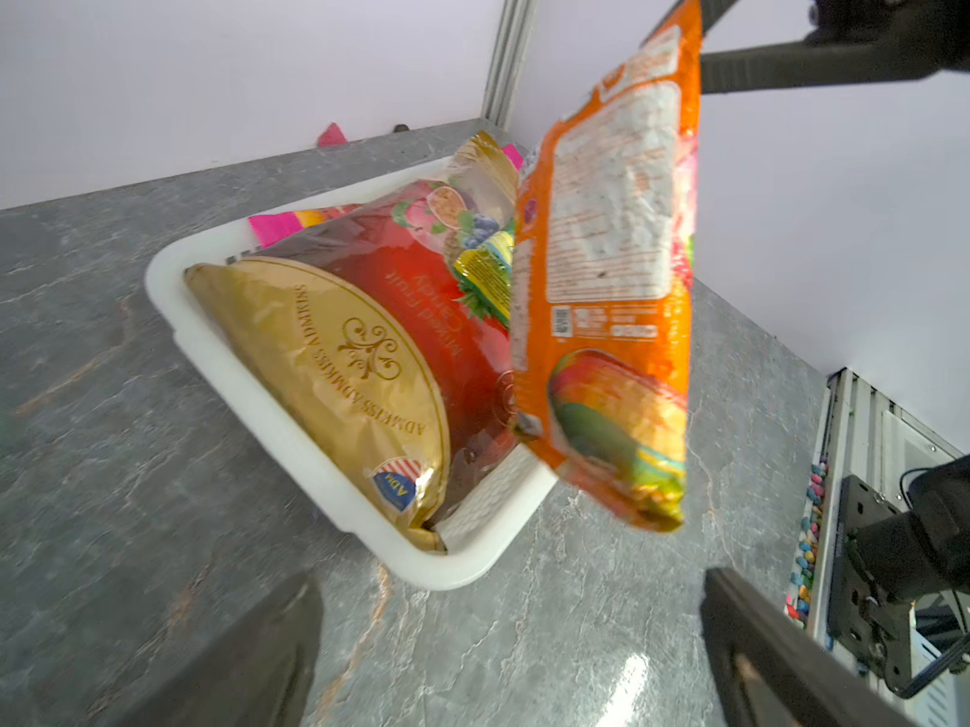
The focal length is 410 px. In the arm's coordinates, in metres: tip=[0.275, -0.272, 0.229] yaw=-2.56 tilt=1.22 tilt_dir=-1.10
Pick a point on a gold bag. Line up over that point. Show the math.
Gold bag: at (347, 377)
Spot straight below the gripper: (408, 688)
Gap right in the picture ~ -0.064 m
Gap up in the picture ~ 0.116 m
Picture right, in the arm's axes = (cos(yaw), sin(yaw)) = (cos(-2.56), sin(-2.56)) = (-0.836, -0.549)
Picture up, in the arm's axes = (-sin(yaw), cos(yaw)) = (0.549, -0.836)
Move = gap right * picture right + gap up * picture up = -0.064 * (-0.836, -0.549) + 0.116 * (0.549, -0.836) = (0.117, -0.062) m
Target = tip + move = (0.275, -0.272) + (0.117, -0.062) = (0.392, -0.334) m
Length of the move = sqrt(0.117**2 + (-0.062)**2) = 0.132 m
Lined up already (within 0.02 m)? 0.132 >= 0.02, so no
